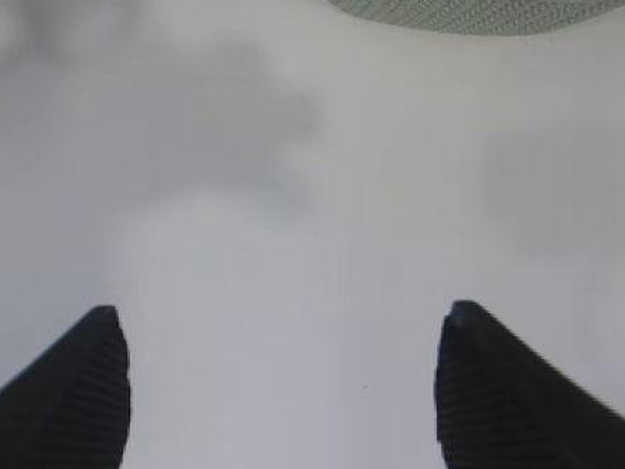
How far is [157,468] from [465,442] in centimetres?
21.3

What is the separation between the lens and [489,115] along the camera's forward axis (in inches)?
12.98

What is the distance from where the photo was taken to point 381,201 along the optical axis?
31.7 cm

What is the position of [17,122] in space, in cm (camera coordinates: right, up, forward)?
(-12.6, 4.8, 29.0)

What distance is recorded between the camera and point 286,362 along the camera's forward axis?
305mm

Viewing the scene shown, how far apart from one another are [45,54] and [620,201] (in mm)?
273

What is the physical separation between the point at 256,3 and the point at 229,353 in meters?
0.158

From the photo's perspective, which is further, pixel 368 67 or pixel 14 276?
pixel 368 67

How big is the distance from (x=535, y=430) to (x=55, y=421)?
0.057 m

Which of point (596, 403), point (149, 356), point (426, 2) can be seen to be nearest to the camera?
point (596, 403)

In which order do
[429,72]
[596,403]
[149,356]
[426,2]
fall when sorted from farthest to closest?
[429,72] > [149,356] > [426,2] > [596,403]

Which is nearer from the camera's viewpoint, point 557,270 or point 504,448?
point 504,448

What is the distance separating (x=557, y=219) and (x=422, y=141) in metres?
0.074

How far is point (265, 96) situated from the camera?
12.23 inches

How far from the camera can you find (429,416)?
31.5cm

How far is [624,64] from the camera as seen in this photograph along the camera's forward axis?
34.4 cm

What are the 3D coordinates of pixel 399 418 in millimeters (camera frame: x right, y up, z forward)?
(38, -80, 312)

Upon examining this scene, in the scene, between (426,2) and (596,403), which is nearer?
(596,403)

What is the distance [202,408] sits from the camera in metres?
0.297

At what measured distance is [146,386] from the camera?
29.4cm

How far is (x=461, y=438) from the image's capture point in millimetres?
111

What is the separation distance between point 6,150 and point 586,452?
0.271 m

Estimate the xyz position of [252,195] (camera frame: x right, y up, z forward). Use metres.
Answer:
(-0.027, 0.017, 0.307)
